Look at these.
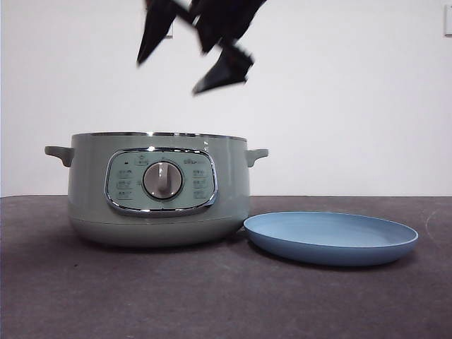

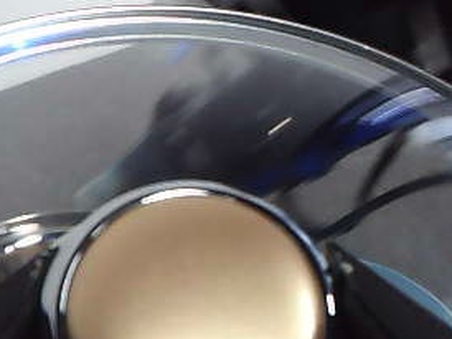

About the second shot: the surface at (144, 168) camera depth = 20 cm
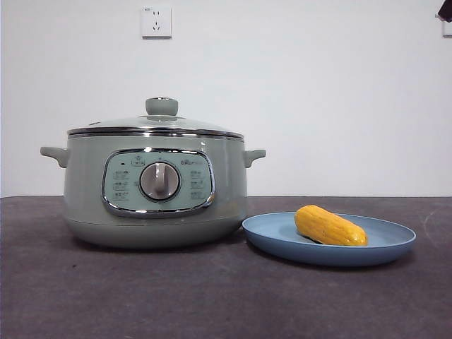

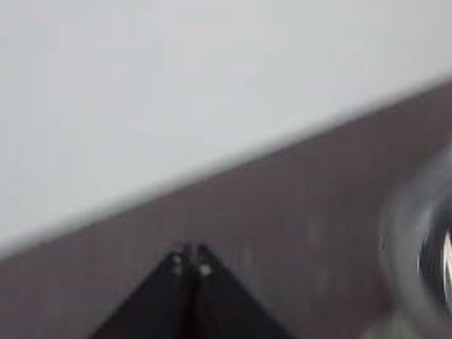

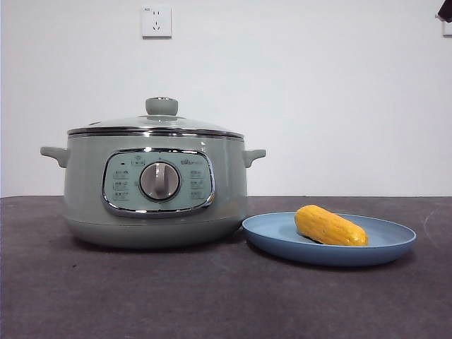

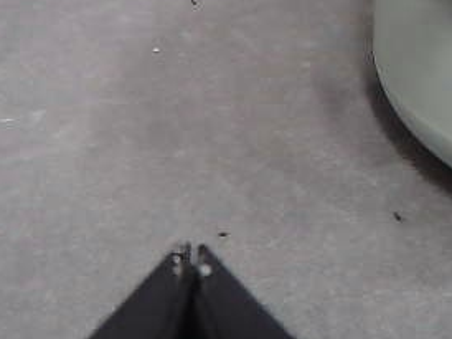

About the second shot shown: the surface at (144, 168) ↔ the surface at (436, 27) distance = 20 cm
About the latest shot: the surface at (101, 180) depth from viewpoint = 36 cm
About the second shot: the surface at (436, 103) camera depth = 20 cm
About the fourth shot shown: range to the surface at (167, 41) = 82 cm
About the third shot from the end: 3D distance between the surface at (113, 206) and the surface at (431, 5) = 44 cm
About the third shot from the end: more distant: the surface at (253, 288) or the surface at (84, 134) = the surface at (84, 134)
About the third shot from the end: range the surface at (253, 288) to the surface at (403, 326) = 30 cm
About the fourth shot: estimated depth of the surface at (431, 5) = 87 cm
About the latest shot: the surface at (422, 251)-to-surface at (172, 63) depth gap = 15 cm
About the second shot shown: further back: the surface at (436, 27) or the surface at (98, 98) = the surface at (436, 27)
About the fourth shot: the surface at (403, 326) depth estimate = 38 cm
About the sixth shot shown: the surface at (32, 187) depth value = 36 cm
